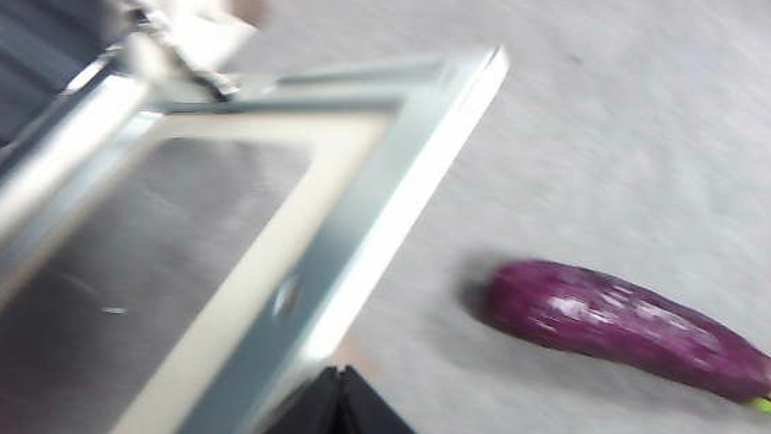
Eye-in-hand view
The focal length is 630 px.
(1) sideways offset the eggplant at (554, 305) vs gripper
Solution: right by 95 millimetres
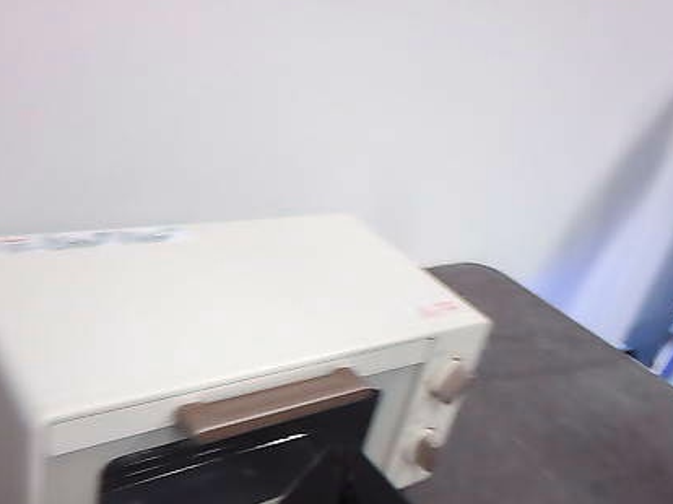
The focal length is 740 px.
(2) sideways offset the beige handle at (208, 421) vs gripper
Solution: left by 80 millimetres
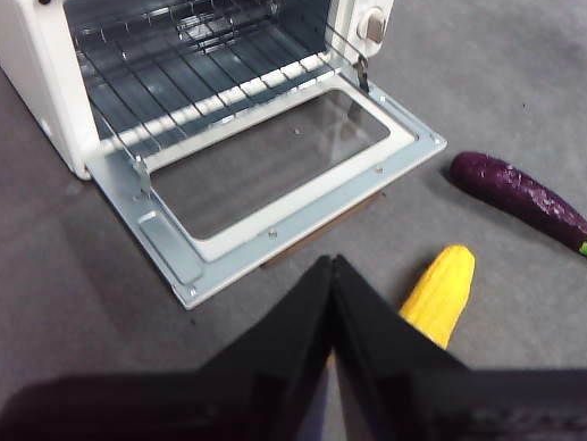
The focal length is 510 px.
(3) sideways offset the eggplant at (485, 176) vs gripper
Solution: right by 151 millimetres
